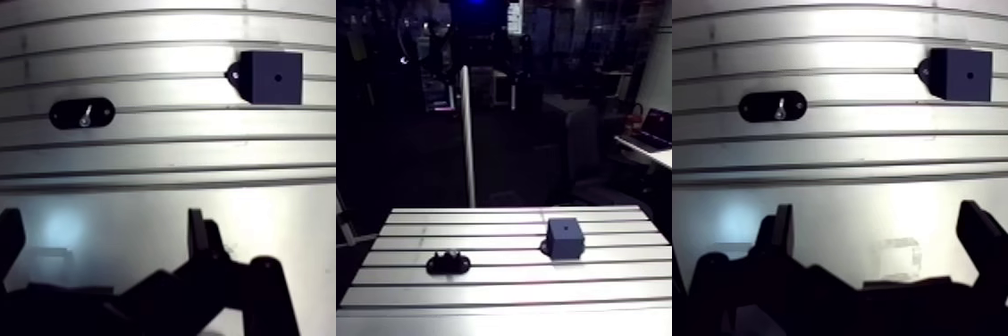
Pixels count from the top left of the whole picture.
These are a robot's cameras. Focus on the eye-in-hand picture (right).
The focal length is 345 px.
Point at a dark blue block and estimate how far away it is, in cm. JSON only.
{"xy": [961, 74], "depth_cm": 43.6}
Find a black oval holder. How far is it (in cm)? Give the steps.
Pixel: (773, 107)
Endpoints: (738, 108), (806, 104)
Apparent size = sqrt((806 - 738)**2 + (108 - 104)**2) = 68 px
True size ~ 10.4 cm
Distance from the camera = focal length * true size / apparent size = 345 * 10.4 / 68 = 52.8 cm
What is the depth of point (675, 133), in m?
0.53
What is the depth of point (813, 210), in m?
0.57
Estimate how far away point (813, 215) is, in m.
0.57
